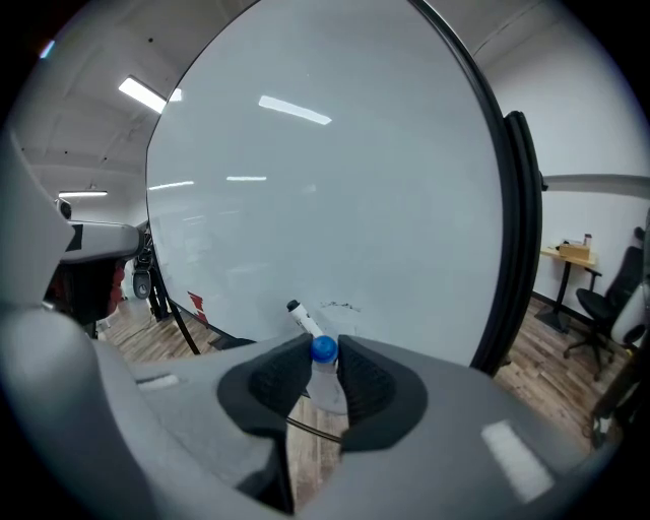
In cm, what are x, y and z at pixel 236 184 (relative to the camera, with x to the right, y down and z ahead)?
(-13.8, -11.5, 20.3)

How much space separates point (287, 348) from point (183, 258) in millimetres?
496

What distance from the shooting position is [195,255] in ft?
1.040

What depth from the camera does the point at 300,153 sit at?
15.3 cm

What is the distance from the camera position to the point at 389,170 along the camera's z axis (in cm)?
12.4

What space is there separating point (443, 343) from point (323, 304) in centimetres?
15.8

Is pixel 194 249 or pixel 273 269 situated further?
pixel 194 249

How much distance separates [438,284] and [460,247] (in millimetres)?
43

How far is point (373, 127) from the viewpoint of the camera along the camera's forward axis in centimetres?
11.7

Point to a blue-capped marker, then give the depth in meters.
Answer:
(324,349), 0.096 meters

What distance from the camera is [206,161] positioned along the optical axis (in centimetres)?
22.2

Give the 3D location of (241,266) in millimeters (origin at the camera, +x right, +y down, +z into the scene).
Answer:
(-145, 13, 244)

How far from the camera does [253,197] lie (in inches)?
7.68

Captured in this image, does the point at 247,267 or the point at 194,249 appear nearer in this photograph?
the point at 247,267

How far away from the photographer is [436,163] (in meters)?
0.105

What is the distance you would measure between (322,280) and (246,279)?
148 mm

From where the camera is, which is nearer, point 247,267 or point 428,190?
point 428,190

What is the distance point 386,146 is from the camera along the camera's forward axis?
11.9 cm
